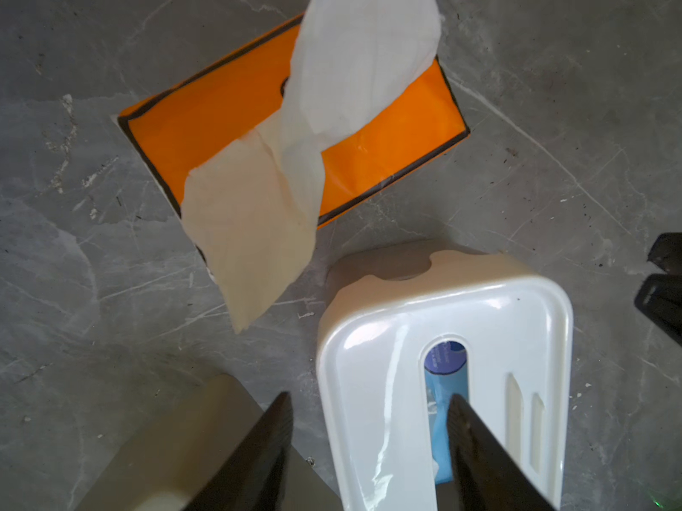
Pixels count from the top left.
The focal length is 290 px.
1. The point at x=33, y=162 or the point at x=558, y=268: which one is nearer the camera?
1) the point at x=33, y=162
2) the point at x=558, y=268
1)
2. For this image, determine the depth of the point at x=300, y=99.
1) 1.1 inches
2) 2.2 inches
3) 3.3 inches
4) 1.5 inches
3)
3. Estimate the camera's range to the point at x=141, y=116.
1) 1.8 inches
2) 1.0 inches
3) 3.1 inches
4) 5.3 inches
4)
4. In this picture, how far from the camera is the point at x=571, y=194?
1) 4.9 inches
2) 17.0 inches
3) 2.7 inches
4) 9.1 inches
4)
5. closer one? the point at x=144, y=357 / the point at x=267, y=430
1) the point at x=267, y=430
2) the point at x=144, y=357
1)
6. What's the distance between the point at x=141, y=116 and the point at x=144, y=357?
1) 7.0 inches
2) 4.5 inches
1)
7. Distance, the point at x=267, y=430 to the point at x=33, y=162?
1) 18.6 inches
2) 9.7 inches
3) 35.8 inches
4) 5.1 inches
2)
